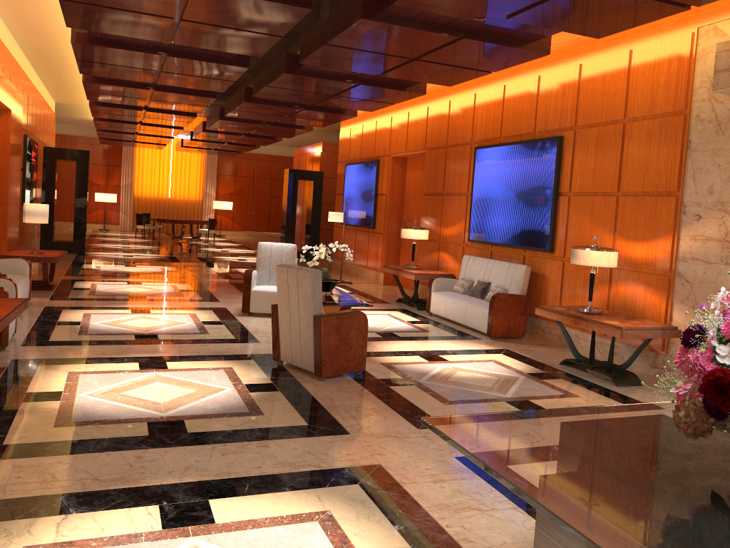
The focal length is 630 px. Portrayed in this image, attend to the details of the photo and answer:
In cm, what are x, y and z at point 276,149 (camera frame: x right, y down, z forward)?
(-398, -448, 2857)

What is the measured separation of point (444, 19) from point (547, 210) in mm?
3005

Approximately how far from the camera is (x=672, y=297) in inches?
247

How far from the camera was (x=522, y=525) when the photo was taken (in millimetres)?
3107

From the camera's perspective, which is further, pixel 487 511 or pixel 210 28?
pixel 210 28

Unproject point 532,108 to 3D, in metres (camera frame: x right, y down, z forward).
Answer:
(2.25, -1.87, 8.45)

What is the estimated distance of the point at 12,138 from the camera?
10.5m

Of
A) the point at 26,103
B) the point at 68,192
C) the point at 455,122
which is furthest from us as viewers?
the point at 68,192

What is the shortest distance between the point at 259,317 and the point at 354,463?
4778 millimetres

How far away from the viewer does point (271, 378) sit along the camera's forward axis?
544cm

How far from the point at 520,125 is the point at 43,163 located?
11449 millimetres

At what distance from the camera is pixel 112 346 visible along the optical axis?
20.3ft

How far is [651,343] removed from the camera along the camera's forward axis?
6.45m

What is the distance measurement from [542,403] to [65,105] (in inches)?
761

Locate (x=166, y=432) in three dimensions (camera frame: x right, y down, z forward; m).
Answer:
(-1.27, 1.17, 4.03)

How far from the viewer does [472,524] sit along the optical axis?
3087 millimetres

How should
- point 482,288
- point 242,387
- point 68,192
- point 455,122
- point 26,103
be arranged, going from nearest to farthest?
point 242,387 → point 482,288 → point 455,122 → point 26,103 → point 68,192

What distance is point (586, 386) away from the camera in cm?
590

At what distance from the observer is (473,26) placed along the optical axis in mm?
6250

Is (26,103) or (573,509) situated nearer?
(573,509)

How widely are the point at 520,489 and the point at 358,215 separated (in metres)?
12.5

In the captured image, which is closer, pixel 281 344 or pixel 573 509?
pixel 573 509

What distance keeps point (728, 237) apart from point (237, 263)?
461 inches
